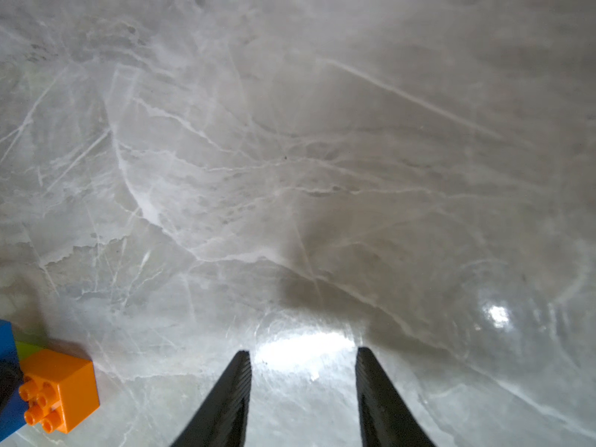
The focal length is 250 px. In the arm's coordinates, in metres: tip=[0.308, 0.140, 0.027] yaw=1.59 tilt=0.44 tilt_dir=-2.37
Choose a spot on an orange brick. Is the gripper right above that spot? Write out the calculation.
Orange brick: at (58, 390)
Going straight down, the gripper lands at: (311, 336)
Offset right in the image ≈ -0.145 m
Offset up in the image ≈ -0.048 m
Image right, in the arm's axes = (cos(yaw), sin(yaw)) = (cos(1.59), sin(1.59)) = (-0.019, 1.000)
Image up, in the arm's axes = (-sin(yaw), cos(yaw)) = (-1.000, -0.019)
Move = offset right × image right + offset up × image up = -0.145 × (-0.019, 1.000) + (-0.048) × (-1.000, -0.019) = (0.051, -0.144) m
New position = tip + move = (0.308, 0.140) + (0.051, -0.144) = (0.359, -0.004) m
Length of the move = √(0.051² + (-0.144)²) = 0.153 m
Lined up (within 0.02 m)? 0.153 ≥ 0.02, so no
